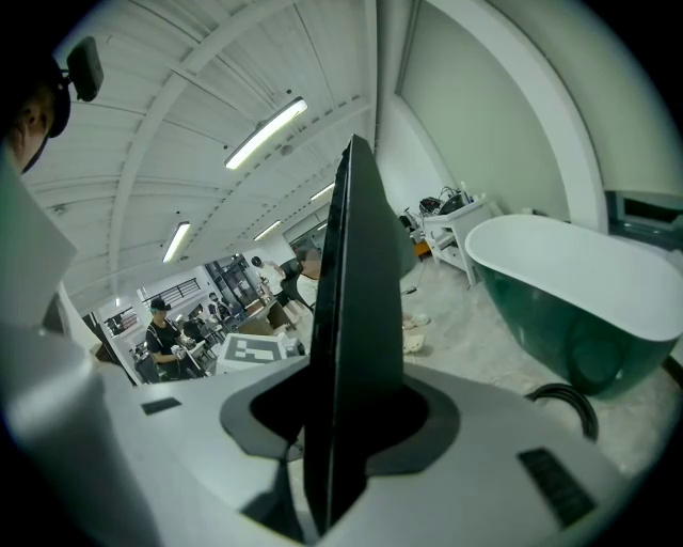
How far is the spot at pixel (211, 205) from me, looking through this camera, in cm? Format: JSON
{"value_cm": 233.1}
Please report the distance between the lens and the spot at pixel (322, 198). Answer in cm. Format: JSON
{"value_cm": 431.9}
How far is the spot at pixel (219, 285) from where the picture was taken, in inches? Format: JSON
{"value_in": 174.9}
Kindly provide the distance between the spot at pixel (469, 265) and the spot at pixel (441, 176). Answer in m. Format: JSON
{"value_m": 1.255}
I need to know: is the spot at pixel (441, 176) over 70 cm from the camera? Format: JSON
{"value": true}
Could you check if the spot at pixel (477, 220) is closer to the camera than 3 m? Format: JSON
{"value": true}
